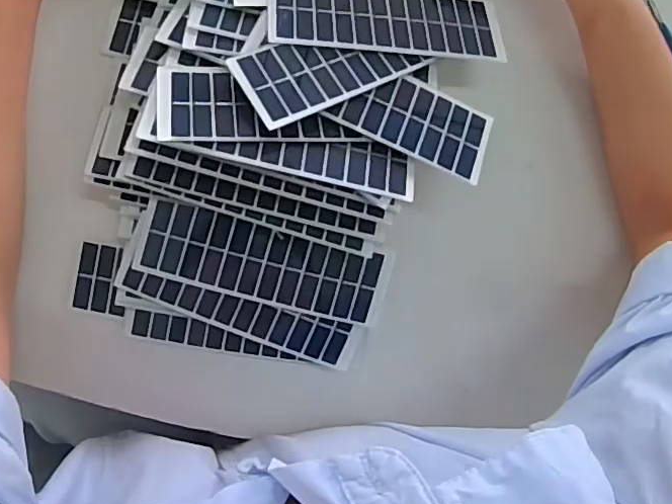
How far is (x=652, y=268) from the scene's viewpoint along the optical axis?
291 millimetres

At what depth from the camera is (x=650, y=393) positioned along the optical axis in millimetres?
229

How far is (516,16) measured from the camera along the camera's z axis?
36.0 cm

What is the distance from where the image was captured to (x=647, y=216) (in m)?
0.359

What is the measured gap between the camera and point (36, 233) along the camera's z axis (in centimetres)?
32.9

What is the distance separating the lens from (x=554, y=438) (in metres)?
0.207

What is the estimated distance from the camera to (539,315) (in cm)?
39.0
